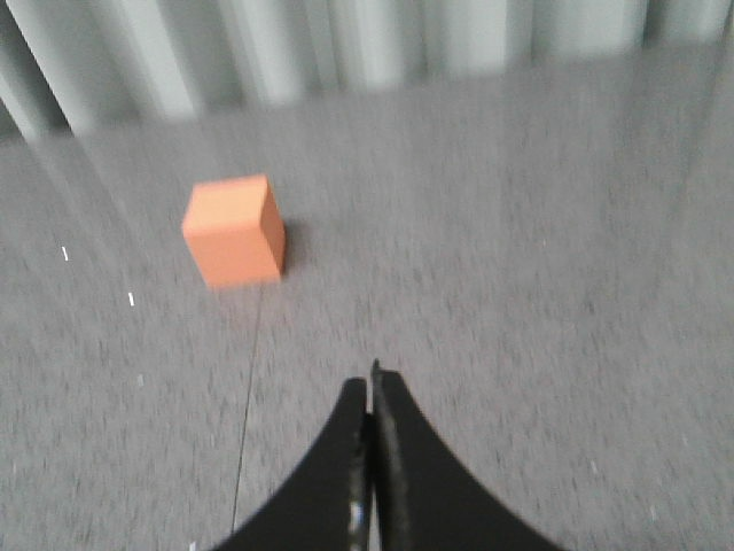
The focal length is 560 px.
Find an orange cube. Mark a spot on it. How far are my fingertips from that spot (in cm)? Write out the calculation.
Where the fingertips would meet: at (377, 417), depth: about 11.7 cm
Orange cube: at (233, 230), depth: about 41.9 cm
Forward = object depth - fingertip depth = 41.9 - 11.7 = 30.2 cm
Right of the fingertips: about -9.9 cm
Down from the fingertips: about -5.6 cm
Total distance = sqrt(forward^2 + right^2 + down^2) = sqrt(30.2^2 + (-9.9)^2 + (-5.6)^2) = 32.3 cm
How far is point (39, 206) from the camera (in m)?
0.589
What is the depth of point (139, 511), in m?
0.326
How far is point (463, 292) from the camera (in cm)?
41.6
